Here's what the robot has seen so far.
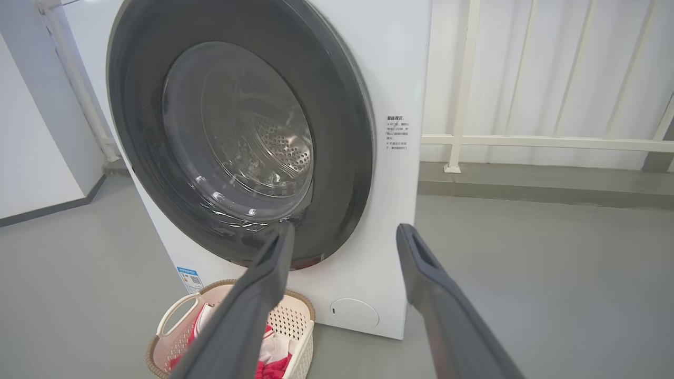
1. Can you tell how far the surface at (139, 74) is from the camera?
Approximately 15.5 in.
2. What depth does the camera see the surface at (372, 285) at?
Approximately 19.2 in.
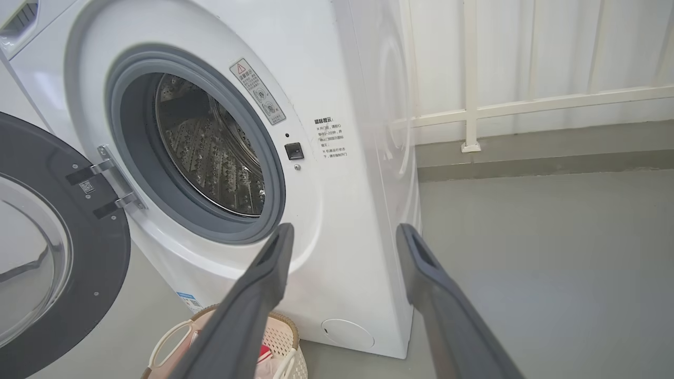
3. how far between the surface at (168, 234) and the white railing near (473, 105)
Approximately 40.4 in.
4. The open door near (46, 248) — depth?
Approximately 15.7 in.
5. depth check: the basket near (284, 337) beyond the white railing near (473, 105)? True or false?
False.
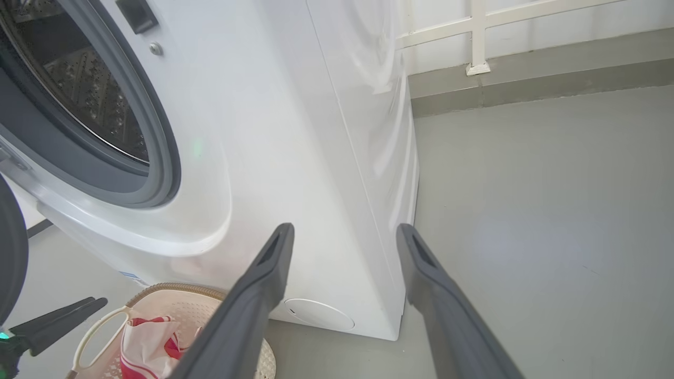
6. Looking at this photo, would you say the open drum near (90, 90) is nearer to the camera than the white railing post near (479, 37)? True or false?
True.
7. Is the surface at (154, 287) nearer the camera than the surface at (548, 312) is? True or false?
False.
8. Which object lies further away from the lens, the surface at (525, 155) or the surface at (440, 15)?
The surface at (440, 15).
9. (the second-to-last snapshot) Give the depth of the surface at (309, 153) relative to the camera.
Approximately 12.7 in.
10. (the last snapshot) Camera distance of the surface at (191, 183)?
Approximately 10.2 in.
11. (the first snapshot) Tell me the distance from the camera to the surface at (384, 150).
Approximately 14.5 in.
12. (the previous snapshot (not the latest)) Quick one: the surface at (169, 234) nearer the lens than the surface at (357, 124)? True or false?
False.
